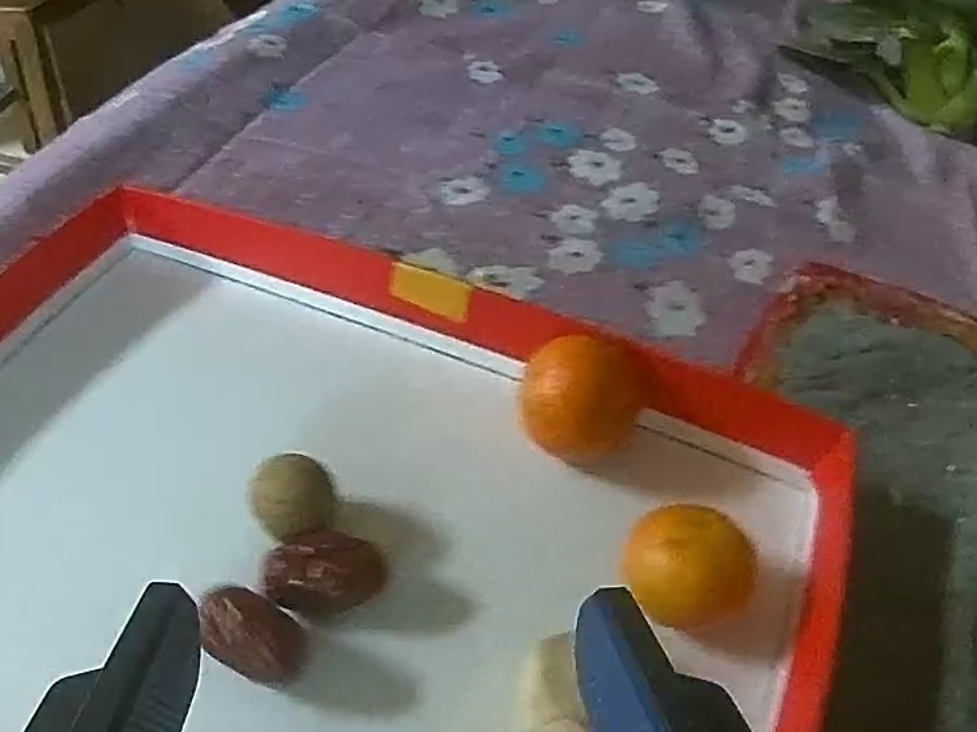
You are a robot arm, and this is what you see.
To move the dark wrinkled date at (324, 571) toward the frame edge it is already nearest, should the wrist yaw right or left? Right
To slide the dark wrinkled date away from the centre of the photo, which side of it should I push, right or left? Right
